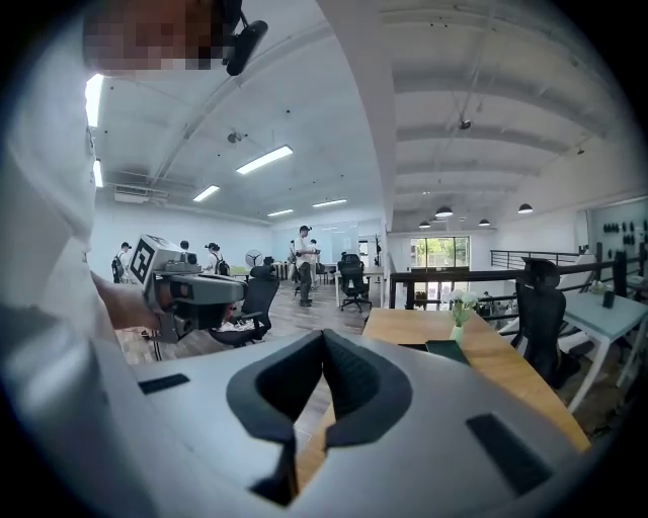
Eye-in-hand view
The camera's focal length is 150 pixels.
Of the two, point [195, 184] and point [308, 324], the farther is point [195, 184].
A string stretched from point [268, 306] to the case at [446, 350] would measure 5.4ft.
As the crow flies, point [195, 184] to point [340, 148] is 14.6ft.
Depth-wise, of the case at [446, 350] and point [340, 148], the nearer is the case at [446, 350].
